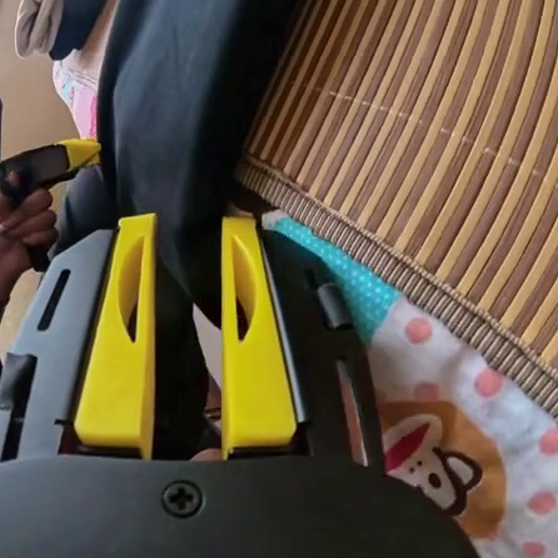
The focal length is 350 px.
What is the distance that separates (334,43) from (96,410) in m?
0.160

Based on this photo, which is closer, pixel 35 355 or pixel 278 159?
pixel 35 355

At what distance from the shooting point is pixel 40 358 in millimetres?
64

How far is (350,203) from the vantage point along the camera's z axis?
0.132 m

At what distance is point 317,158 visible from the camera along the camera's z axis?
0.141 metres

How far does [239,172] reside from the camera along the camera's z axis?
0.160 meters

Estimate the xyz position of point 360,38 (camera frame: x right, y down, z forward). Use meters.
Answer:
(0.041, -0.097, 0.127)

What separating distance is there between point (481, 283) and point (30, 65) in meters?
1.613

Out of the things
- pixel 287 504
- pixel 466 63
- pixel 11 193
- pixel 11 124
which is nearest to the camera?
pixel 287 504

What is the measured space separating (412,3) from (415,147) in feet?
0.203

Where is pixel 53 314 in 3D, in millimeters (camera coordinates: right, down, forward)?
(-56, 11, 76)

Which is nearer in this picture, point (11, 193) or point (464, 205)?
point (464, 205)

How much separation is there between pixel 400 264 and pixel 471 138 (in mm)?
48

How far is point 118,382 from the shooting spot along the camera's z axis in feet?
0.216

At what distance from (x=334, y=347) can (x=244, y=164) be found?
0.106 metres

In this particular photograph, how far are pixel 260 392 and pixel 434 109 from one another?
0.107 metres

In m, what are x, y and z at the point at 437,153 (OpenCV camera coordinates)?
(0.056, -0.040, 0.113)

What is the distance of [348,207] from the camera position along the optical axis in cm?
13.3

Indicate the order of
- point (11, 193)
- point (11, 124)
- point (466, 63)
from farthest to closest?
1. point (11, 124)
2. point (11, 193)
3. point (466, 63)

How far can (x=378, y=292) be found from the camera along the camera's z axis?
0.128 meters

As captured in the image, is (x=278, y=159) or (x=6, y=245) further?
(x=6, y=245)

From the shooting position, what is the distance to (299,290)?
0.094 m

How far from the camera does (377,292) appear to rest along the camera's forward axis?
12.8cm
